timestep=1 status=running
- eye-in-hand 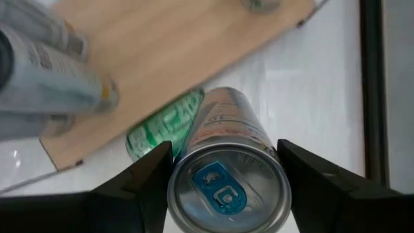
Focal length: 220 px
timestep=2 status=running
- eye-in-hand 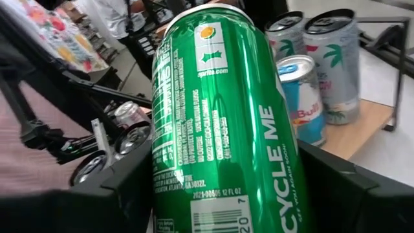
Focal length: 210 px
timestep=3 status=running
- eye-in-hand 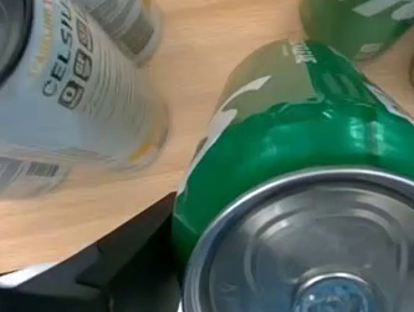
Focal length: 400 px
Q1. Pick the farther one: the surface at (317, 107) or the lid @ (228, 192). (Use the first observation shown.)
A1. the surface at (317, 107)

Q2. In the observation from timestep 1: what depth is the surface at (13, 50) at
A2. 12.6 cm

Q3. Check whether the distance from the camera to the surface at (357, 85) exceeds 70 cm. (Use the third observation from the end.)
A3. no

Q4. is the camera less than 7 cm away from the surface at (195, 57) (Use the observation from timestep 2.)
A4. no

